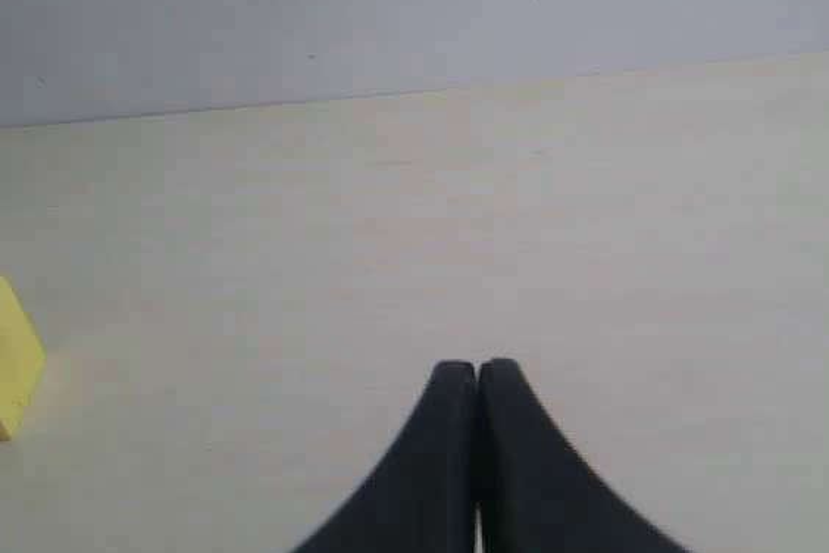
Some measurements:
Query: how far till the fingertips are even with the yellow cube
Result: 235 mm
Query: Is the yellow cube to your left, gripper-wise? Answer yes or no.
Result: Yes
